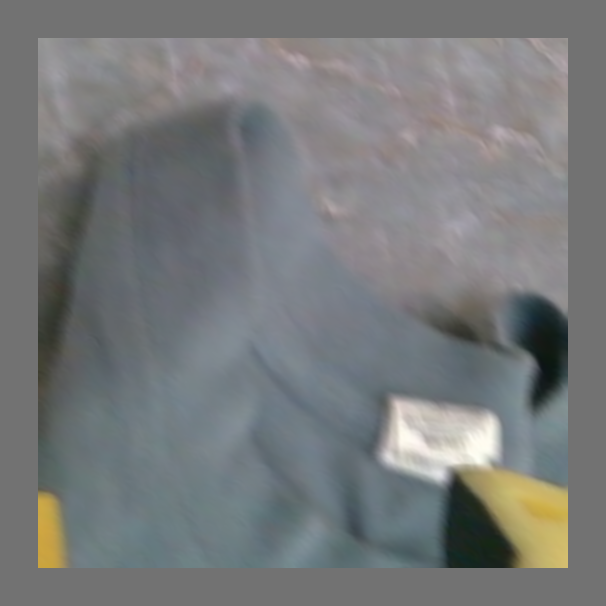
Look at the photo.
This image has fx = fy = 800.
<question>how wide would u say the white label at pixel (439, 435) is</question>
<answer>Approximately 18 mm.</answer>
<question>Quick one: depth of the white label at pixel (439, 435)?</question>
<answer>Approximately 189 mm.</answer>
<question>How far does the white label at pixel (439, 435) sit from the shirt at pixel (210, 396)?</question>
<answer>Best guess: 60 mm.</answer>
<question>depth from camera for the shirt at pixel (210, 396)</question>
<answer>Around 165 mm.</answer>
